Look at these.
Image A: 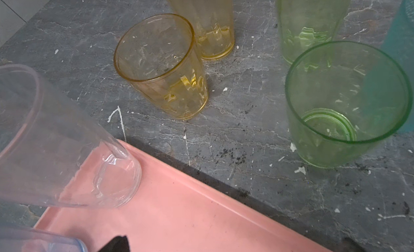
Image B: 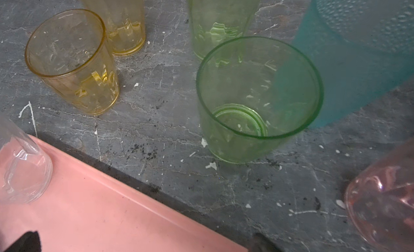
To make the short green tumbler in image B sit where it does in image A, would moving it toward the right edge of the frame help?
Yes.
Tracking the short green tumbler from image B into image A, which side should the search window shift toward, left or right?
Right.
